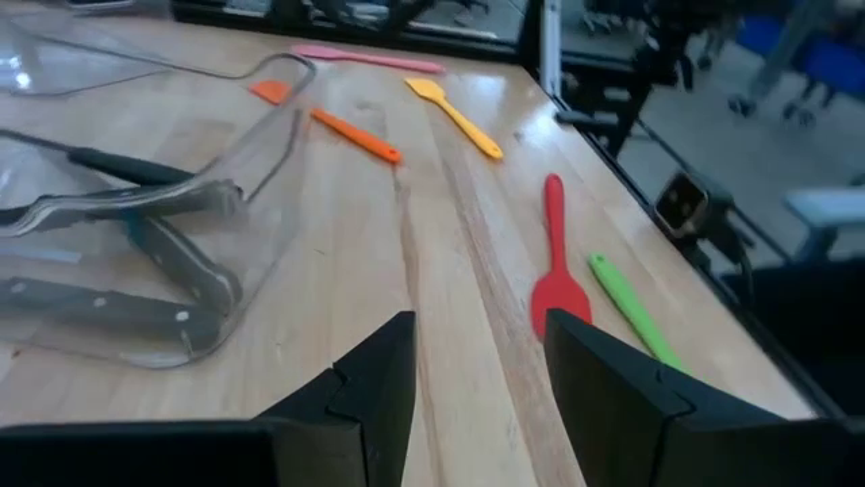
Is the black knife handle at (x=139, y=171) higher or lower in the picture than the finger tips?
higher
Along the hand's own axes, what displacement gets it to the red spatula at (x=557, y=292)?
right by 6.6cm, down by 6.5cm, forward by 15.4cm
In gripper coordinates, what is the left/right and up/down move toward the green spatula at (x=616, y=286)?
right by 11.0cm, down by 6.8cm
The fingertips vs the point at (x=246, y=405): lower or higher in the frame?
higher
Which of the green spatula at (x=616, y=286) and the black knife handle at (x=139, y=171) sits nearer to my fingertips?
the green spatula
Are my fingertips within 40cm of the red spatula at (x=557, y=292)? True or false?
true
